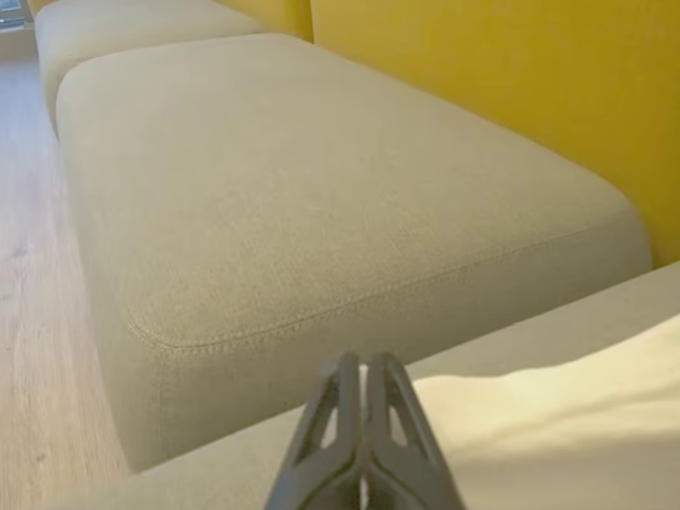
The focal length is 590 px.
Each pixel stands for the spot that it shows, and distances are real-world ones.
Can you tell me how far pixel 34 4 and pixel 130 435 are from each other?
241.3cm

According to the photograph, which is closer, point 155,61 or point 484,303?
point 484,303

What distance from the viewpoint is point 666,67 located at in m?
0.632

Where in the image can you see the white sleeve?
(650, 463)

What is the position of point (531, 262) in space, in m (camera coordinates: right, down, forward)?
(0.185, 0.007, 0.566)

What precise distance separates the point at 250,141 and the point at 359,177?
0.583ft

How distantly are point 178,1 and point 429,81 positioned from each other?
1191 millimetres

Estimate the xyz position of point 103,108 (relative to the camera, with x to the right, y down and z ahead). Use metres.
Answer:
(-0.381, -0.236, 0.996)

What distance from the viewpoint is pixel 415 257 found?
21.22 inches

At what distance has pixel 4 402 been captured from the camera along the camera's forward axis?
3.015ft

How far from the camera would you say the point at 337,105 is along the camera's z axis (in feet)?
2.875

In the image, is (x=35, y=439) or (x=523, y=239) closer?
(x=523, y=239)

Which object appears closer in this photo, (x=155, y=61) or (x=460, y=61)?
(x=460, y=61)

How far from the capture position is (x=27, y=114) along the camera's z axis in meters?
2.274

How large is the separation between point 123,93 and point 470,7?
58.1 centimetres

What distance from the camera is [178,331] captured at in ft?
1.584

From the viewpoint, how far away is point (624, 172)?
70.4 cm

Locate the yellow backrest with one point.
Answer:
[627, 40]

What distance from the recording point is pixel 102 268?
1.987 ft
